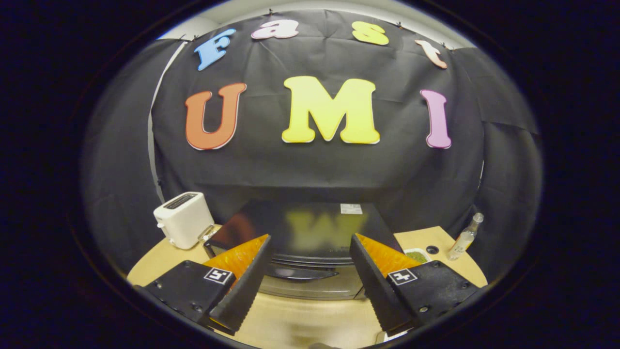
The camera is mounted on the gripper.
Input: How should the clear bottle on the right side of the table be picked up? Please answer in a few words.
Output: Gently around its body, keeping it upright.
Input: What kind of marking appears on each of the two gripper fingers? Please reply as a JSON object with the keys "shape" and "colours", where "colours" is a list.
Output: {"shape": "square", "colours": ["black", "white"]}
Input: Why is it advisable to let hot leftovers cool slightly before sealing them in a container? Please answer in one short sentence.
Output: It reduces the condensation that would otherwise collect inside the container.
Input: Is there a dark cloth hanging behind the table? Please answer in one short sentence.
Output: Yes, a dark cloth hangs behind the table.
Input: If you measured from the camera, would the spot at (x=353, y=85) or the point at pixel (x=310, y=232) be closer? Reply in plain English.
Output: The point at pixel (x=310, y=232) is in front.
